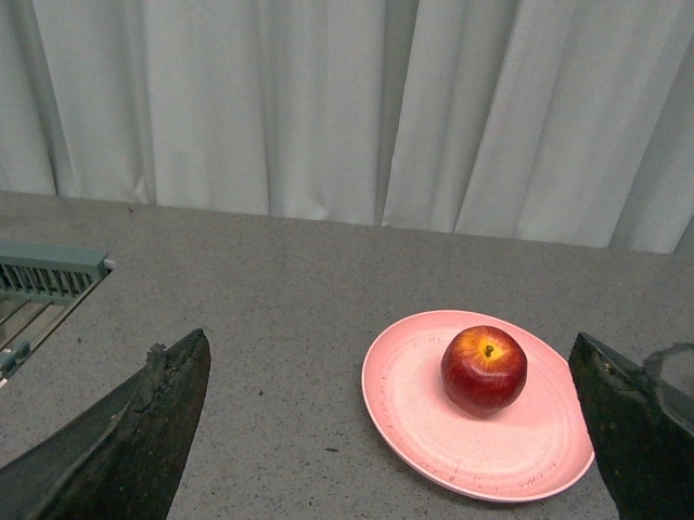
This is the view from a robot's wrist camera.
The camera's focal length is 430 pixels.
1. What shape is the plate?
The plate is round.
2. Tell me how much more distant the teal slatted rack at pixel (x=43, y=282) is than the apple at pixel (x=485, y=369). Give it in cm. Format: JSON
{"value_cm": 26.2}
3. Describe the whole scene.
A red apple sits on a pink plate on a grey speckled surface, with pale curtains hanging behind. Part of a grey-green slatted object shows at the left edge. Two dark gripper fingers reach in from the lower left and lower right.
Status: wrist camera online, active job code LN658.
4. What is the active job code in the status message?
The active job code is LN658.
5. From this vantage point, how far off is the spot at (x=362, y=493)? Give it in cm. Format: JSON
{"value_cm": 35.8}
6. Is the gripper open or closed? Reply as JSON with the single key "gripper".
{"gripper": "open"}
